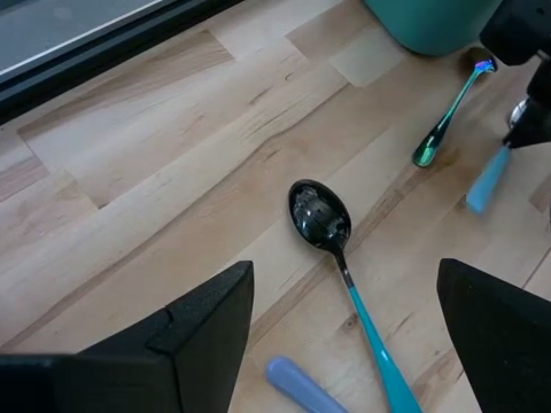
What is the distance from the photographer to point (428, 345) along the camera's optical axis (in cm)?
26.2

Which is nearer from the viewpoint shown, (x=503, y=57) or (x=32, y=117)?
(x=503, y=57)

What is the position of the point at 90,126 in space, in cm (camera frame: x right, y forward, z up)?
(-13.9, 29.6, 6.0)

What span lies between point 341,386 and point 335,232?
4.17 inches

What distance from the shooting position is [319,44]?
34.8 cm

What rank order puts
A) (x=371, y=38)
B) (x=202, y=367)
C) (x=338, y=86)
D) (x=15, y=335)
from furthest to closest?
(x=371, y=38) → (x=338, y=86) → (x=15, y=335) → (x=202, y=367)

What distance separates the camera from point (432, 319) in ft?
0.88

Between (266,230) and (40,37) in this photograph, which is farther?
(40,37)

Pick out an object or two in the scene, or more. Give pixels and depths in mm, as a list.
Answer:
- teal handle (377, 343): 254 mm

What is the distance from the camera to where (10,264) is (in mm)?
257

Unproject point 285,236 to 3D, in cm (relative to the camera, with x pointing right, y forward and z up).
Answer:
(0.8, 28.1, -2.3)

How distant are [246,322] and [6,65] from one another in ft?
0.99

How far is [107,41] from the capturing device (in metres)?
0.31

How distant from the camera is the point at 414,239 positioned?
0.29 m

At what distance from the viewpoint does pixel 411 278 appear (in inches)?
11.00

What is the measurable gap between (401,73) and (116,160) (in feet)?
0.86

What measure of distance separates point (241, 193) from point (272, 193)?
2.4 cm

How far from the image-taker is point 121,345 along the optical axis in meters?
0.06
